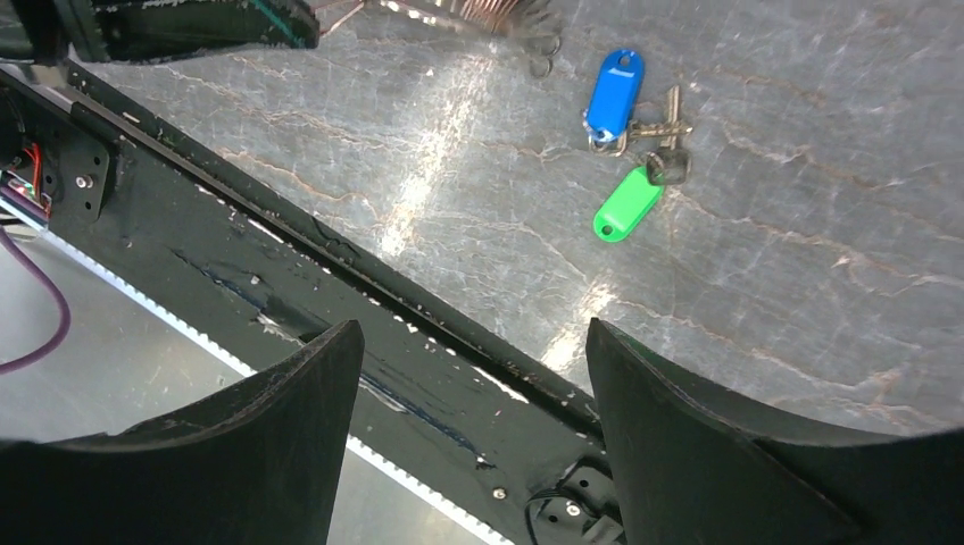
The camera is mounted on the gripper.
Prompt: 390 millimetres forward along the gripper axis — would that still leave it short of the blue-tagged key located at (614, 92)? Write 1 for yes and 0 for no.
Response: 0

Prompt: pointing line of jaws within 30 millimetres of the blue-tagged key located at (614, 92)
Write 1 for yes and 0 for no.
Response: 0

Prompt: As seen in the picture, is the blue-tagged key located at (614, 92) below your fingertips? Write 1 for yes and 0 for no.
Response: 0

